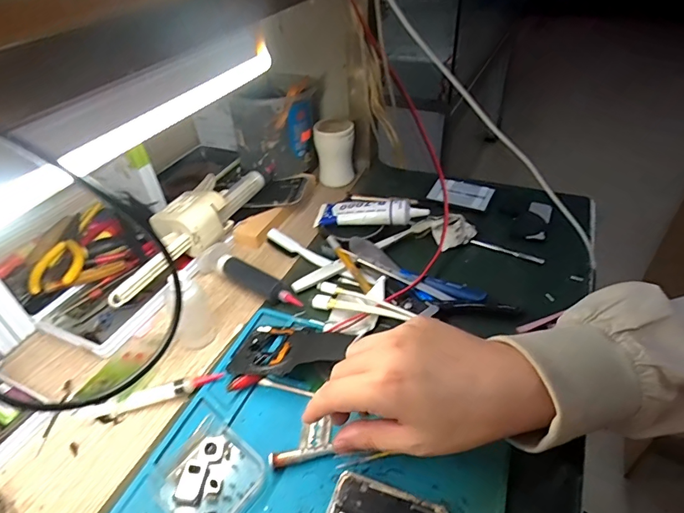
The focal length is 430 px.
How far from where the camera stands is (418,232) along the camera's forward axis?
516 millimetres

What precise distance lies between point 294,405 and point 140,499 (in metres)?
0.125

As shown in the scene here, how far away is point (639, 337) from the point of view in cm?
27.6

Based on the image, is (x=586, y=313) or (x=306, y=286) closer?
(x=586, y=313)

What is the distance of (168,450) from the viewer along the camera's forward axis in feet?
1.093

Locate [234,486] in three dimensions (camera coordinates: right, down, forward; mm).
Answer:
(-76, 164, 309)

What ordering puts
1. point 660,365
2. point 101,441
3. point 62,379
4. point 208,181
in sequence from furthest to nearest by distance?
point 208,181, point 62,379, point 101,441, point 660,365

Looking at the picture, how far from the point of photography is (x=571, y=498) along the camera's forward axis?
29.6 centimetres

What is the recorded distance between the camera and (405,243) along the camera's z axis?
1.691 feet

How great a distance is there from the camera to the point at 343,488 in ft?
0.985

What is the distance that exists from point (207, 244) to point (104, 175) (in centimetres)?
17.9

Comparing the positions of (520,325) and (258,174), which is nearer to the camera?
(520,325)

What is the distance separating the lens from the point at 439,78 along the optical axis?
1179mm

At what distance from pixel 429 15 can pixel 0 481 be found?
1208mm

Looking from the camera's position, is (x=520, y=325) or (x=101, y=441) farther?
(x=520, y=325)

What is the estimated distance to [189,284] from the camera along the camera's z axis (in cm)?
39.1

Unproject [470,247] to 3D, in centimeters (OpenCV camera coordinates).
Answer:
(14.7, -1.0, 49.8)

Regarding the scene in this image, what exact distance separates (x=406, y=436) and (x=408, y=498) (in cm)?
5.6

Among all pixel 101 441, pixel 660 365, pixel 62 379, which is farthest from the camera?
pixel 62 379

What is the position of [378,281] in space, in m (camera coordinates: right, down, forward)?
(0.038, 0.026, 0.446)

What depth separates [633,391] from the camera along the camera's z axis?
0.855 ft

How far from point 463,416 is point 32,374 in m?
0.388

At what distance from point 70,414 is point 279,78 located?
0.485 meters
